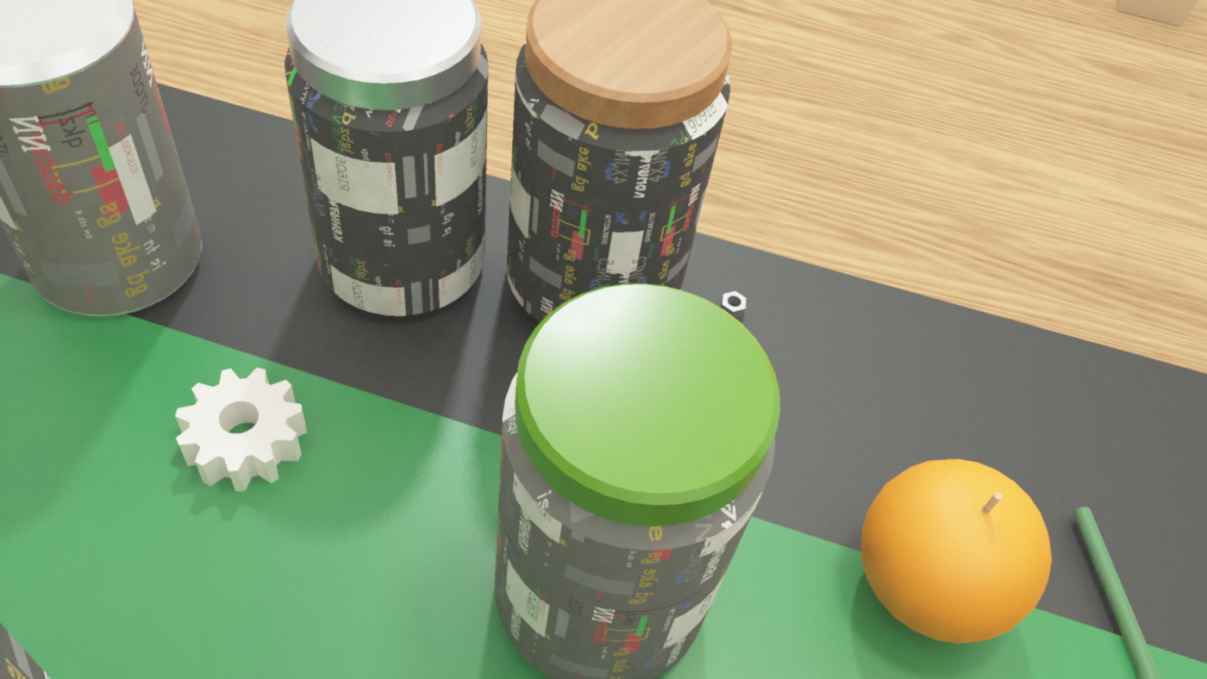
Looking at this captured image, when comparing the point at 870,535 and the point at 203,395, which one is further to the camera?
the point at 203,395

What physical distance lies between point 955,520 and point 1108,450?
131 millimetres

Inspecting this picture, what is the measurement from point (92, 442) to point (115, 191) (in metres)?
0.09

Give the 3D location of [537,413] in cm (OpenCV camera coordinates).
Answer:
(-1.6, 1.8, 26.0)

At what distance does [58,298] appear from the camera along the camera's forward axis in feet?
1.34

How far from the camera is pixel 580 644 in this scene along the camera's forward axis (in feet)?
1.04

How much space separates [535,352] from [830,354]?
0.21 meters

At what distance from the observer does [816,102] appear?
1804 mm

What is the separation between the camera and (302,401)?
0.41 m

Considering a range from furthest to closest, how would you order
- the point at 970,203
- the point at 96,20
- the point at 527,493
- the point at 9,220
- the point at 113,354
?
1. the point at 970,203
2. the point at 113,354
3. the point at 9,220
4. the point at 96,20
5. the point at 527,493

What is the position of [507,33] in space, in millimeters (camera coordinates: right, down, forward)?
(-163, -520, 1830)

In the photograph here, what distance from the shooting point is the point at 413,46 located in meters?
0.35

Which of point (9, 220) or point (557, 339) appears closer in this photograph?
point (557, 339)

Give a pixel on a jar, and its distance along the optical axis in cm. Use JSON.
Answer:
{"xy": [391, 146], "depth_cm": 35.7}

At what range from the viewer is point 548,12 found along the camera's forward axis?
0.36m

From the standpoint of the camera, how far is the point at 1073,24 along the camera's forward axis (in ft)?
6.60

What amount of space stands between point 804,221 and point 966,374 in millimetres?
1213

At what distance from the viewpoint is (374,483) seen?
389mm
